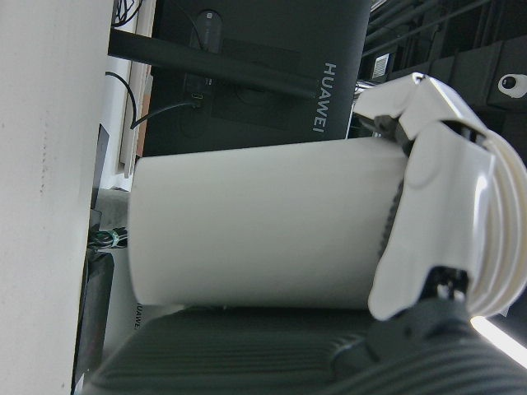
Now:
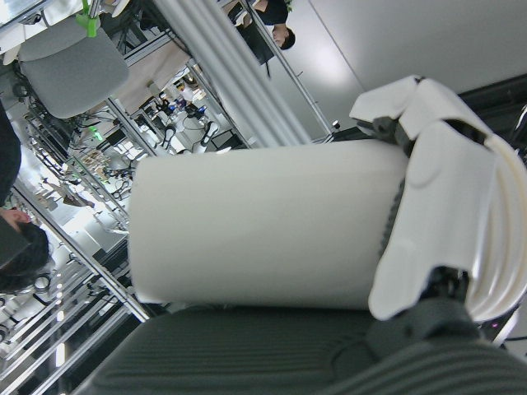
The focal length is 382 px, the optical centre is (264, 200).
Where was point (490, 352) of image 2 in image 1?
on the gripper
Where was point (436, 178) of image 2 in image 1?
moved
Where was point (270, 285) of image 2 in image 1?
moved
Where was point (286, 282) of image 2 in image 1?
moved
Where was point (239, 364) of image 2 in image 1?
on the gripper
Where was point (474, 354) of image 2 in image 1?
on the gripper
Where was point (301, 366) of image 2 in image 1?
on the gripper
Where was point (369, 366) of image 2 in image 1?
on the gripper
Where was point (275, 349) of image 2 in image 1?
on the gripper
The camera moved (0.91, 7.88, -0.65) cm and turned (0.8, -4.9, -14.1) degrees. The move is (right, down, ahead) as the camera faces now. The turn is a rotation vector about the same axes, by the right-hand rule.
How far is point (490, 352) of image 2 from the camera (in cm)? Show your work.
In image 1: it moves with the camera, so can't triangulate
Depth ≈ 6.8 cm
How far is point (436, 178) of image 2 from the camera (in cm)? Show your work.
In image 1: it moved, so can't triangulate
Depth ≈ 7.9 cm
